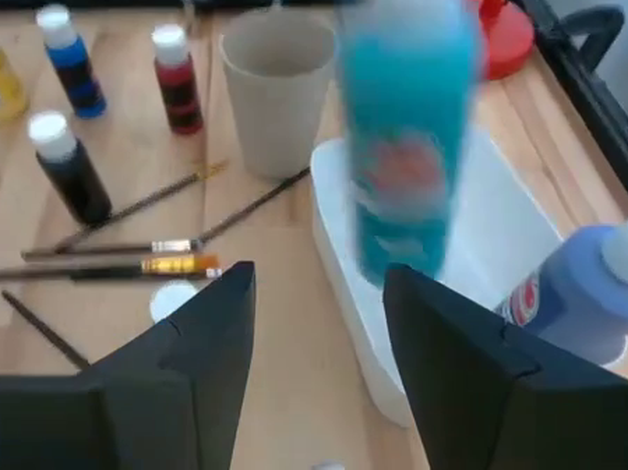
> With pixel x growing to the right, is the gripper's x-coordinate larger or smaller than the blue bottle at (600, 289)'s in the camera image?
Smaller
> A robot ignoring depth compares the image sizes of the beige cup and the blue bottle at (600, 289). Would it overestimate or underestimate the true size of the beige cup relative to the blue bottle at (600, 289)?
Underestimate
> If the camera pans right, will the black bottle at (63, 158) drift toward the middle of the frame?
No
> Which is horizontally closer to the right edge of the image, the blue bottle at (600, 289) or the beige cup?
The blue bottle
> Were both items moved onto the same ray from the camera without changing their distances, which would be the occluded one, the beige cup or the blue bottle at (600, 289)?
The beige cup
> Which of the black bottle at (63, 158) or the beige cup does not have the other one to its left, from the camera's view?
The black bottle
